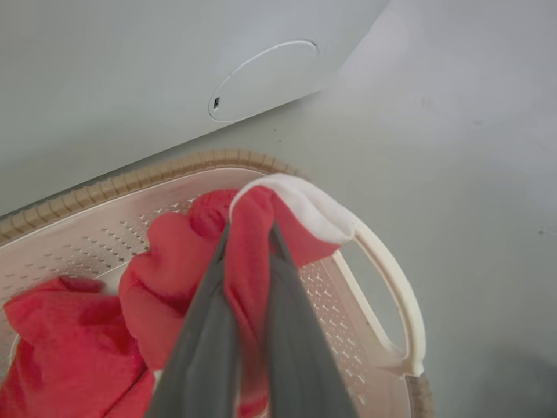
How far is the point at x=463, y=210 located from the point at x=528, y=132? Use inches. 8.1 inches
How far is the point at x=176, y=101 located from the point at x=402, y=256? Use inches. 12.5 inches
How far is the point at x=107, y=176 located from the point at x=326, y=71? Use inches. 10.0 inches
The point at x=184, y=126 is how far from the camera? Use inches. 10.4 inches
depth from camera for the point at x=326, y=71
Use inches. 11.8 inches
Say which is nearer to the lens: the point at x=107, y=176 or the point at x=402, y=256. the point at x=107, y=176
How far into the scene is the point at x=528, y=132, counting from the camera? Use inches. 18.6 inches
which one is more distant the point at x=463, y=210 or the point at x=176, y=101 the point at x=463, y=210
